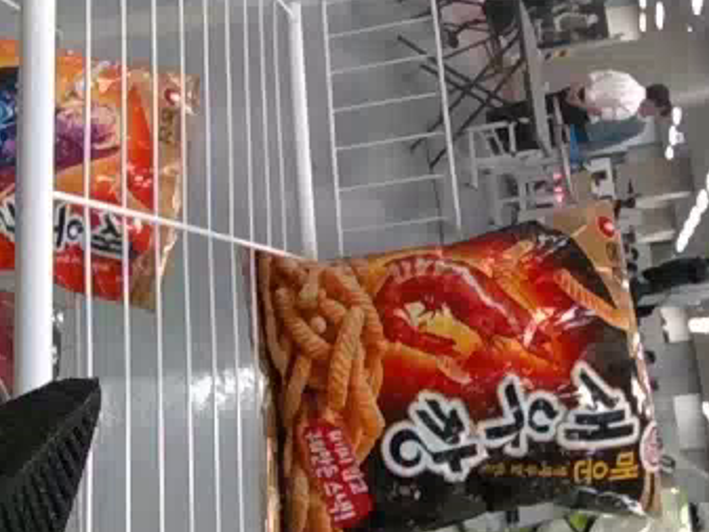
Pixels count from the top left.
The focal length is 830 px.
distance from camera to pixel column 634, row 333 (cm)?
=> It's 44.3 centimetres away.
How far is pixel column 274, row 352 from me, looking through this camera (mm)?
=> Depth: 449 millimetres.
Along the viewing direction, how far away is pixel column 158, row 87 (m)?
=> Estimated at 0.579 metres.
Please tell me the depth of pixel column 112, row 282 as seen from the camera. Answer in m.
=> Roughly 0.568 metres.
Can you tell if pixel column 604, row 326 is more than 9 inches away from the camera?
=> yes
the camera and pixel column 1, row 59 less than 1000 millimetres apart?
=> yes
